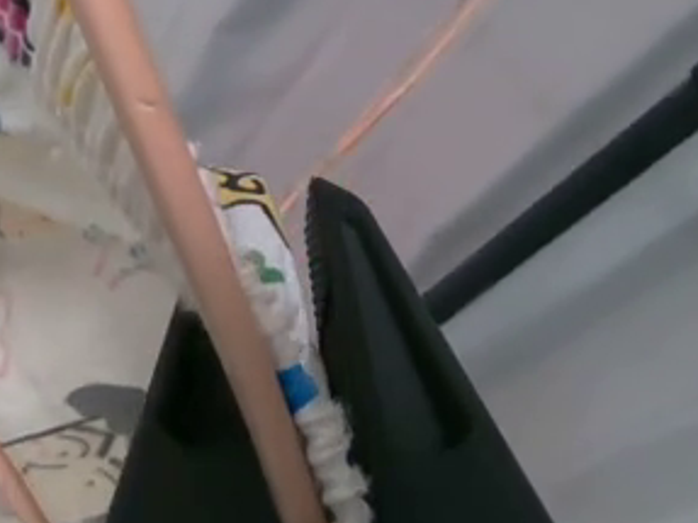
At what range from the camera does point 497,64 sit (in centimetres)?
109.7

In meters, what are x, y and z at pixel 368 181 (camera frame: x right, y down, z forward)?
(0.026, -0.131, 1.302)

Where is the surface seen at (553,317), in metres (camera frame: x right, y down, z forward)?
(0.277, 0.076, 1.174)

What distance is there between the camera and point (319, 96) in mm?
1282

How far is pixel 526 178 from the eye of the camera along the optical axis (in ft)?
3.661

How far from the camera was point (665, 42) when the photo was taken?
3.025ft

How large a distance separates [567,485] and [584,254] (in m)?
0.411

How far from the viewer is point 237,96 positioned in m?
1.332

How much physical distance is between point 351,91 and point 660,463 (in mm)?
696

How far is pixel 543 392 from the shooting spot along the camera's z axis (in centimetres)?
125.0

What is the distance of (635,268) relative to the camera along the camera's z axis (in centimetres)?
106.9

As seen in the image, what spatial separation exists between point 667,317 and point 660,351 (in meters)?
0.061

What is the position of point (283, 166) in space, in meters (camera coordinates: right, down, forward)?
(-0.116, -0.163, 1.356)

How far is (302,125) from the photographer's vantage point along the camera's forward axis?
131.8cm

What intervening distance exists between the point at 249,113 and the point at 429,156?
1.049 ft

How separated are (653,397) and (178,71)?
0.888 m

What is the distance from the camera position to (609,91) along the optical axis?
100.1 cm
